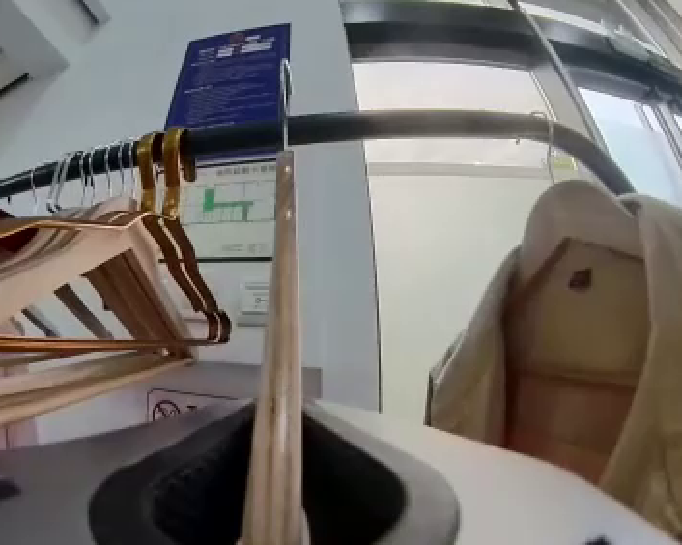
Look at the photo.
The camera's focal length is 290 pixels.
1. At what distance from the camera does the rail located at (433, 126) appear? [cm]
That's 21.1 cm.
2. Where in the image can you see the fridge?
There isn't a fridge in this view.
